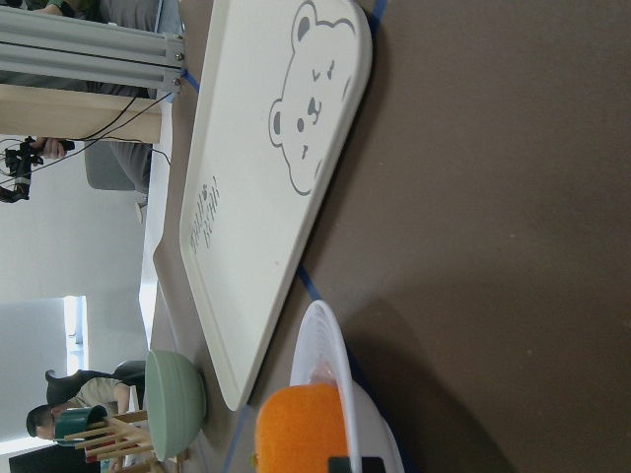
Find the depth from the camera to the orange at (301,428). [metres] 0.189 m
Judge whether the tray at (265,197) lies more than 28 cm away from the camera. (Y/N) Y
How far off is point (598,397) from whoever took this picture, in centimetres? 14.6 cm
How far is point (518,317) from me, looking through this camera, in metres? 0.171 m
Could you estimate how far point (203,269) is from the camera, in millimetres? 545 mm
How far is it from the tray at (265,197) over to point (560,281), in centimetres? 25.4 cm
